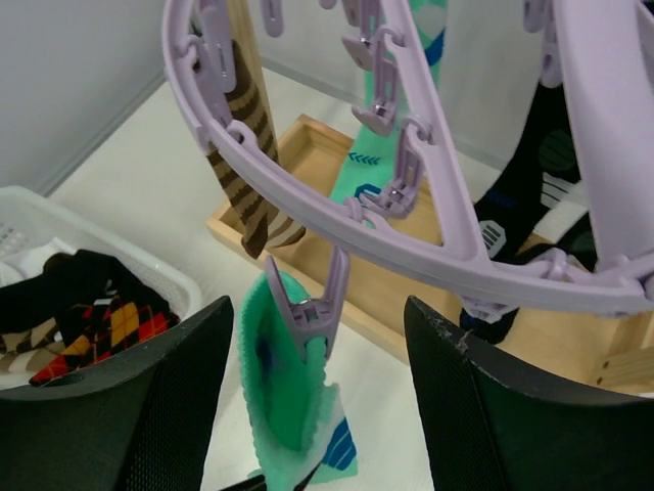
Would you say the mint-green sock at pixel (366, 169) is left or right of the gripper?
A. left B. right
B
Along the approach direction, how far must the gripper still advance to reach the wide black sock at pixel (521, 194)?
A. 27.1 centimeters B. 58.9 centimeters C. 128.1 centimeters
A
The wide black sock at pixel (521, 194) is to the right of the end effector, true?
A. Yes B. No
A
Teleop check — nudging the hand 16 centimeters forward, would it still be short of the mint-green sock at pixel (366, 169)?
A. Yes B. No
A
